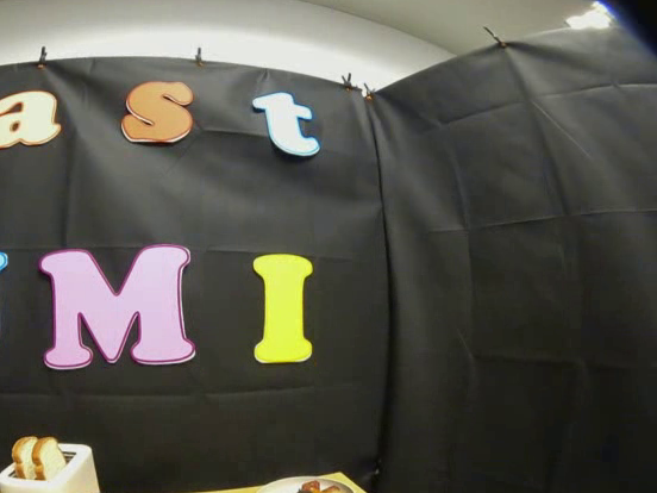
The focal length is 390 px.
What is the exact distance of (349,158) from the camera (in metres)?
1.38

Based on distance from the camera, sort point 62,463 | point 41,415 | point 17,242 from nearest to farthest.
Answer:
point 62,463, point 41,415, point 17,242

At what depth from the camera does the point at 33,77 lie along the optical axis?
0.78 metres

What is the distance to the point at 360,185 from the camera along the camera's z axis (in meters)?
1.36

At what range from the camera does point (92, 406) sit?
638 mm

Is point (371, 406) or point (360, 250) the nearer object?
point (371, 406)

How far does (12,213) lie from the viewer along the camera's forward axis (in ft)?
2.14

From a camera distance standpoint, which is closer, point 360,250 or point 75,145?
point 75,145

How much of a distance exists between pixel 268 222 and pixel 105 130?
53.0 centimetres

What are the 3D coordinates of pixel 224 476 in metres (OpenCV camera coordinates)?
(-0.223, 0.638, 0.753)

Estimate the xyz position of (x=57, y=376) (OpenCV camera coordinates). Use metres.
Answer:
(-0.570, 0.302, 0.617)

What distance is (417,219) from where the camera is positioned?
4.251ft

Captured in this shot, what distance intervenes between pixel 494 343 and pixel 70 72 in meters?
1.48

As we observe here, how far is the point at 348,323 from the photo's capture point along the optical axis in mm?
1107

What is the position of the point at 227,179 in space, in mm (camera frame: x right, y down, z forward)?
(-263, -216, 1020)

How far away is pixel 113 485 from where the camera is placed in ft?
1.97

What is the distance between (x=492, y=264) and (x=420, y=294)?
259 mm

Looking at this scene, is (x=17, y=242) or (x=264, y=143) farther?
(x=264, y=143)

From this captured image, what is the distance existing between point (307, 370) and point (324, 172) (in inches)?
28.33

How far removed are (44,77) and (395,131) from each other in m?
1.27

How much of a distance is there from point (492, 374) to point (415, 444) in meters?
0.33

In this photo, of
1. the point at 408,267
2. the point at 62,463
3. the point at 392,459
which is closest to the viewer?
the point at 62,463

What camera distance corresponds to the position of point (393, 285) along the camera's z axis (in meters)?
1.22
